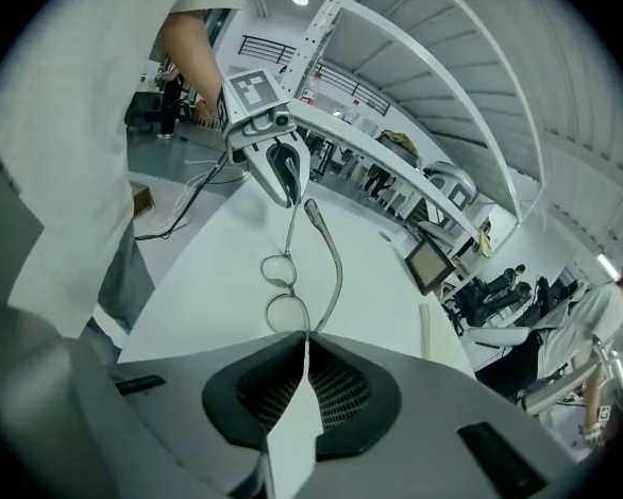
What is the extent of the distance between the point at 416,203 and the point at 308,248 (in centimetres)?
404.8

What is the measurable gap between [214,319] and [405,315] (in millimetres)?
324

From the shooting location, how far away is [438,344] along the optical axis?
0.780ft

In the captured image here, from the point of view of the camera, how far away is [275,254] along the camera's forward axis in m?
0.259

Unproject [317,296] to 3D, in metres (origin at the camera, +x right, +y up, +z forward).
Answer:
(0.009, -0.069, 0.231)

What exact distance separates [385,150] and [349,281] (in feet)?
1.667

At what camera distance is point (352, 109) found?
73.5cm

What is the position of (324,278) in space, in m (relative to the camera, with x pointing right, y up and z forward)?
(0.023, -0.049, 0.268)

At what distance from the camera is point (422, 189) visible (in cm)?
60.6

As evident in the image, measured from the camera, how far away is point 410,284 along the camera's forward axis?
384mm

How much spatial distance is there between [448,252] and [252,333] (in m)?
1.647

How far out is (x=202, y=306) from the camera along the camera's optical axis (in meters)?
0.149

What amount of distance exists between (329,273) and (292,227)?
13.0cm

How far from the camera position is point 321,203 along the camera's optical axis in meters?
0.541

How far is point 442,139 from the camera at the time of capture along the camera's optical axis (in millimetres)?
841

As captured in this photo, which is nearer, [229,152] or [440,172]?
[229,152]

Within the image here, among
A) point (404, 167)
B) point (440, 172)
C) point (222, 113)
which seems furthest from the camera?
point (440, 172)

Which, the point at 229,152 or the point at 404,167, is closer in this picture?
the point at 229,152

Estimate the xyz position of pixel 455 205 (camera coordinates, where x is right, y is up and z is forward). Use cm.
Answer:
(98.6, 29.9, 86.6)

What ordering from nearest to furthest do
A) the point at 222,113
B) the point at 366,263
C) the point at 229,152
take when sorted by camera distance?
the point at 222,113 → the point at 229,152 → the point at 366,263

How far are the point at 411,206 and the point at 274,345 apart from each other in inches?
166.54

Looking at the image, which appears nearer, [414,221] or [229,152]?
[229,152]

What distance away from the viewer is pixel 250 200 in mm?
356
